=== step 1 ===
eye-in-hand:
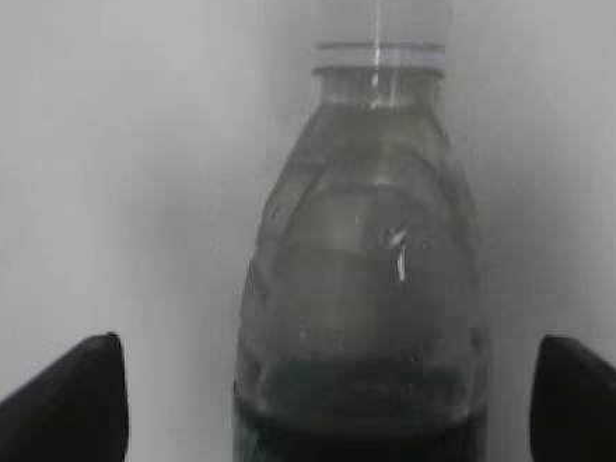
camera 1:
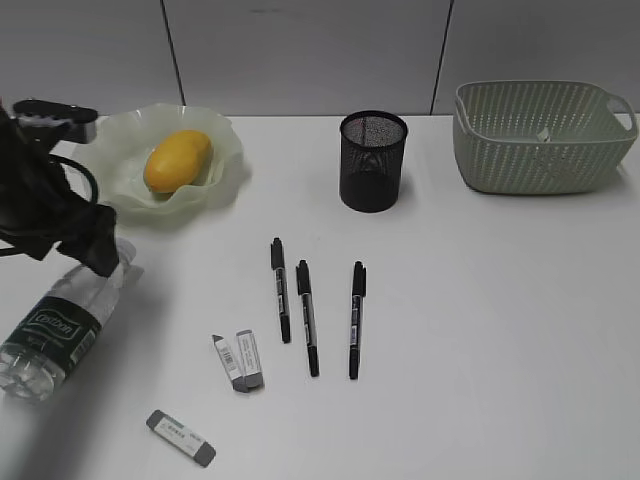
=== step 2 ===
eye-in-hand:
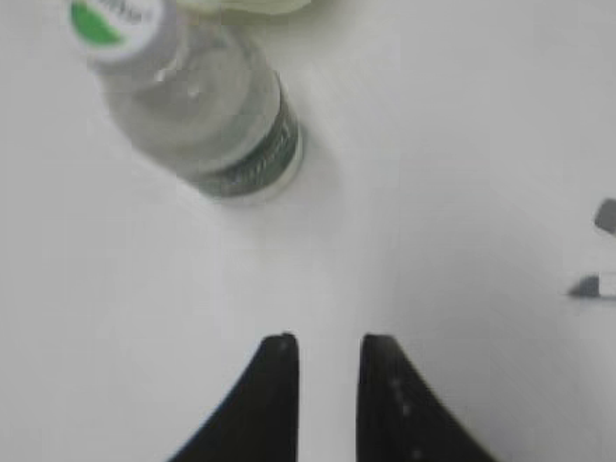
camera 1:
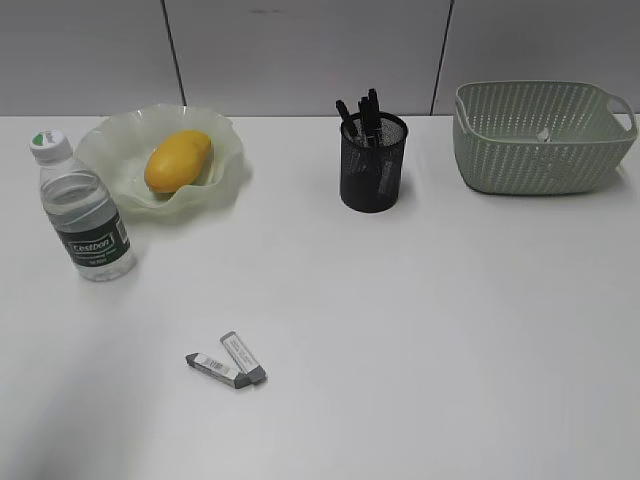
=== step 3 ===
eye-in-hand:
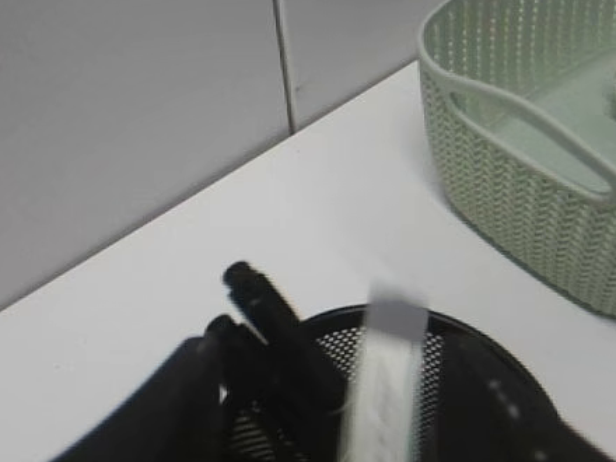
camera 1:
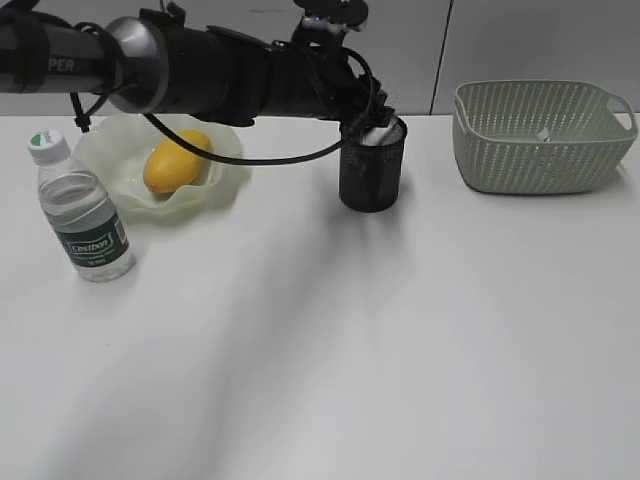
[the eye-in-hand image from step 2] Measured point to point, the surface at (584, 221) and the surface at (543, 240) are 0.021 m apart.
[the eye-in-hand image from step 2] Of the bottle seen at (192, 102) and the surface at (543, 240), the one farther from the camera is the surface at (543, 240).
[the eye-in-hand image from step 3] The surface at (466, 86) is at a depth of 0.256 m.
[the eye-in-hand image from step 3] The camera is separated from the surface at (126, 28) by 0.284 m.
